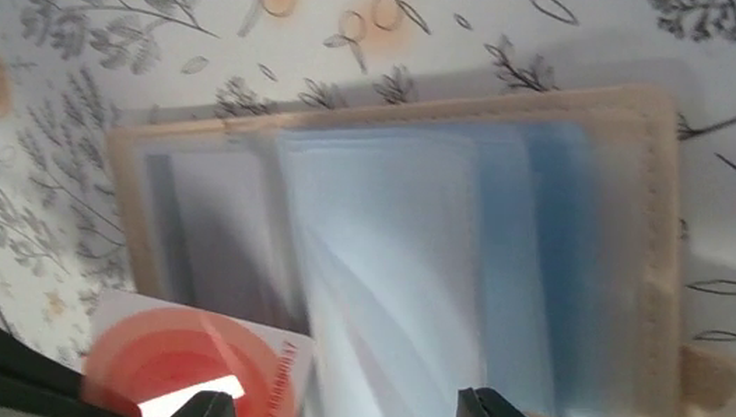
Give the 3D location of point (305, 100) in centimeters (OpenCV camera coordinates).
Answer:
(-1.4, -2.5, 13.6)

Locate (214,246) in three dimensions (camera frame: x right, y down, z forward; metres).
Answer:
(-0.045, 0.011, 0.173)

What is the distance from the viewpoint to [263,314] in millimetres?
165

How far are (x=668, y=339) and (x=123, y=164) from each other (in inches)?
6.34

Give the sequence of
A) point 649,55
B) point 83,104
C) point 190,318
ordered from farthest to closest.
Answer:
point 83,104
point 190,318
point 649,55

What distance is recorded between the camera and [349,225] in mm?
127

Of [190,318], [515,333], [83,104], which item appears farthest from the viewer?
[83,104]

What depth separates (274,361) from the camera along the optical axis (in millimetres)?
148

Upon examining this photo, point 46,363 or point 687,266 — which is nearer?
point 687,266

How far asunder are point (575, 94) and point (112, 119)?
0.148 metres

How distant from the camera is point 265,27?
0.138 metres

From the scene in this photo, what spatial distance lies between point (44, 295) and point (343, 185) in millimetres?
208

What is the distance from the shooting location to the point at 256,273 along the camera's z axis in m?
0.163

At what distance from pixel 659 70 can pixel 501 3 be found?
2.8 cm

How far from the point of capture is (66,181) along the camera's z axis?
223 mm

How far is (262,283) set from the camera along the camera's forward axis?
16.2 centimetres

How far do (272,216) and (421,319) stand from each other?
0.052 metres

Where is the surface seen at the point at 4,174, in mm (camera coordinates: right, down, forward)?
(-163, -15, 260)

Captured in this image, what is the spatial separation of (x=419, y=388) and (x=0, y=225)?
0.244m

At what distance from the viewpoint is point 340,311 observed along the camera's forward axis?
135 millimetres

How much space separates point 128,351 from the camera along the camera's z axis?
0.144 metres

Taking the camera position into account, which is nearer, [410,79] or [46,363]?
[410,79]

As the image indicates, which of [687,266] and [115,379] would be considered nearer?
[687,266]
